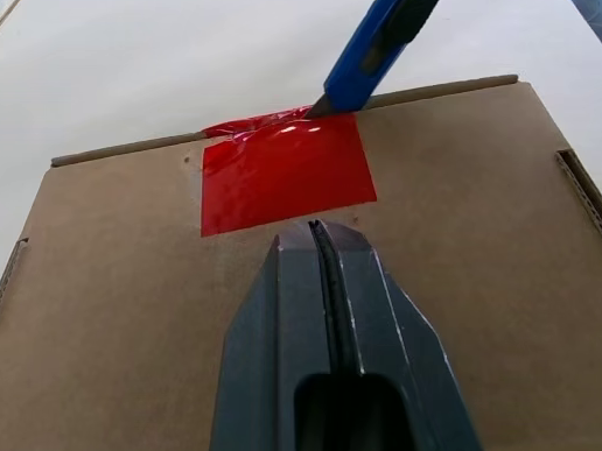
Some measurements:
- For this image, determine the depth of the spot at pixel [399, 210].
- 11.0 centimetres
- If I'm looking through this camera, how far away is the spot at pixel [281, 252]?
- 7.4 centimetres
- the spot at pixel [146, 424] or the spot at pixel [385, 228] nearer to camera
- the spot at pixel [146, 424]
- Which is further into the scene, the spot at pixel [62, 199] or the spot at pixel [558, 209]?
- the spot at pixel [62, 199]
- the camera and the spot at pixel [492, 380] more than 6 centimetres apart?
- yes
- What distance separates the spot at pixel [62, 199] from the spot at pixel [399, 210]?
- 9.2 centimetres
